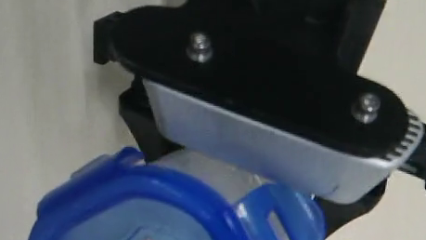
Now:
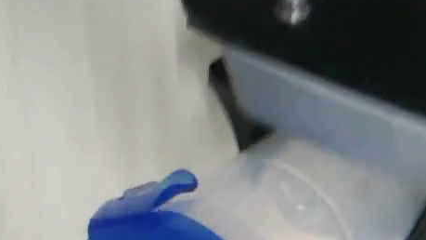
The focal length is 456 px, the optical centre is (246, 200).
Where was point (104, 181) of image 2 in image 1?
[18, 210]
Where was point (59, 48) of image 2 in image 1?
out of view
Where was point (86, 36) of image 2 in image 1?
[0, 83]
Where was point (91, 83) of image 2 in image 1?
[4, 123]
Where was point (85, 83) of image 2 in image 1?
out of view
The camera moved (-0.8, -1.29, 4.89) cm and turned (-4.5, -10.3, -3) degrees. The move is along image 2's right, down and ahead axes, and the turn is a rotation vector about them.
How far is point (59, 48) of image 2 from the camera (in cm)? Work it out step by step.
Same point in image 1: out of view, so can't triangulate
Depth by eye ~ 22.9 cm
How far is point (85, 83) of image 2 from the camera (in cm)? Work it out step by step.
Same point in image 1: out of view, so can't triangulate
Depth by eye ~ 23.5 cm
